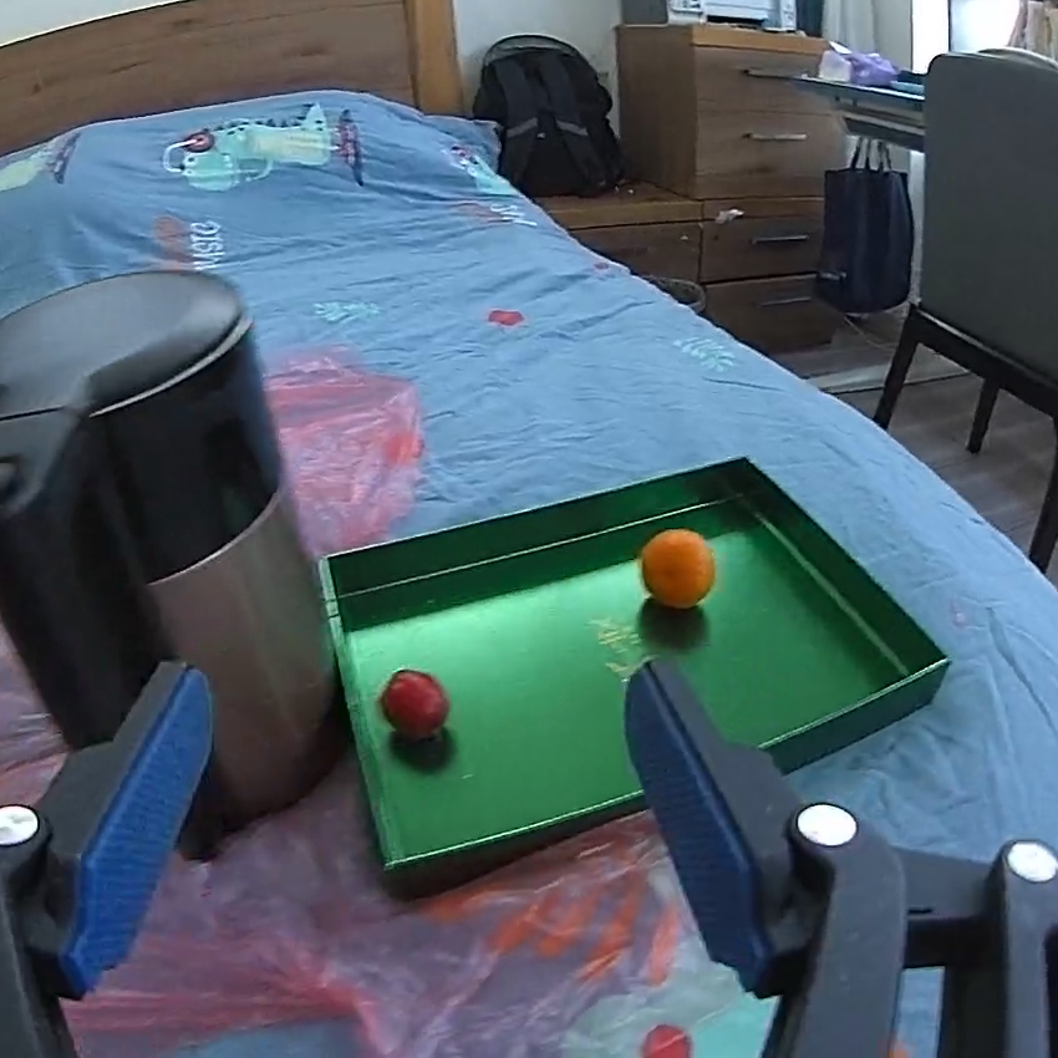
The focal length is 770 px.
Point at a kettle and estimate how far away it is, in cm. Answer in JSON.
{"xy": [125, 515], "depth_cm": 24.6}
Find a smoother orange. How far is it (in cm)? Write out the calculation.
Location: (677, 566)
Edge pixels: (677, 529), (677, 608)
Apparent size = 608 - 529 = 79 px
Real size ≈ 4.4 cm
Depth = focal length * real size / apparent size = 770 * 4.4 / 79 = 42.9 cm
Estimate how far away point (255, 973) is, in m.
0.260
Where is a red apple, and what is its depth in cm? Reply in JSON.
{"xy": [415, 706], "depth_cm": 36.2}
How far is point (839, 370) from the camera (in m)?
1.761
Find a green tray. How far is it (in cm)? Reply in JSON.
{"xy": [533, 616], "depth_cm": 44.0}
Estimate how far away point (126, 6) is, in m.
1.497
